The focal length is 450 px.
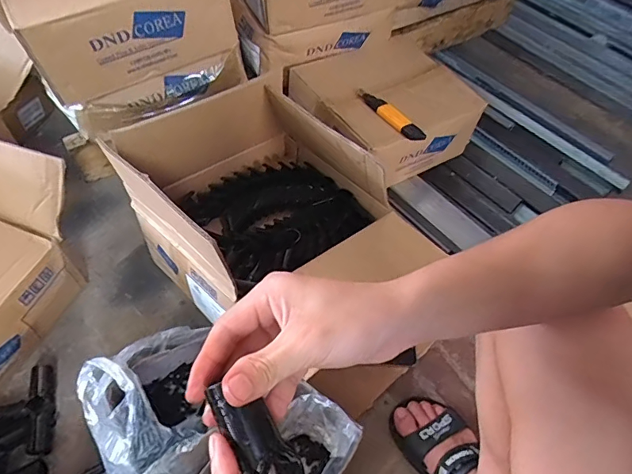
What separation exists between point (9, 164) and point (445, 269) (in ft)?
2.420

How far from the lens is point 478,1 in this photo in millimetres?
1276

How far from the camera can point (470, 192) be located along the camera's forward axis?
1.003 metres

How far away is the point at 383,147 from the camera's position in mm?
842

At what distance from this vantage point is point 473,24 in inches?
51.73

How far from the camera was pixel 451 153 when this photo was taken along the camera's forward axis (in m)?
1.023

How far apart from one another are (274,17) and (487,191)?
1.905ft

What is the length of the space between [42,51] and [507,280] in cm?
72.0

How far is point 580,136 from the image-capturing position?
3.653 ft

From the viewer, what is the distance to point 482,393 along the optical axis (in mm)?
512

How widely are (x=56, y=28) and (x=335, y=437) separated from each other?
71.0 centimetres

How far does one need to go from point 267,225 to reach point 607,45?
1488 mm

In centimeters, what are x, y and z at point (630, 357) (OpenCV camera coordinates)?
(28.1, 10.8, 39.6)

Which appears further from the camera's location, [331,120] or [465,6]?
[465,6]

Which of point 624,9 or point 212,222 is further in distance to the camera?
point 624,9

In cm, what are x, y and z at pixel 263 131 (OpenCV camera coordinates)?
(-9.8, -19.9, 85.0)

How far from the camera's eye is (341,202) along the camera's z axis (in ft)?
2.654

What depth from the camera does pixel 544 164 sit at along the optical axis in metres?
1.035

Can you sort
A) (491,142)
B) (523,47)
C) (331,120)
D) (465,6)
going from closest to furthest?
(331,120)
(491,142)
(465,6)
(523,47)

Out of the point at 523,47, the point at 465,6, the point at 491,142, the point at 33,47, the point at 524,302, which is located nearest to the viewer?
the point at 524,302

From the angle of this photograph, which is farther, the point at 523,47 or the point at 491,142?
the point at 523,47

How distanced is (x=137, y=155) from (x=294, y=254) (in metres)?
0.397

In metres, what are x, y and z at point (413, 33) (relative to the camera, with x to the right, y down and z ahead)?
(0.259, -0.538, 1.176)
